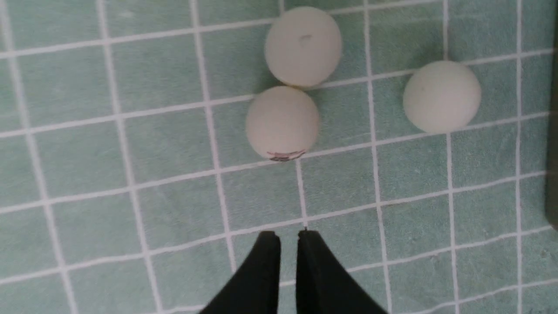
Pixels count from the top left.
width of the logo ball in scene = 4 centimeters
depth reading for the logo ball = 21 centimeters
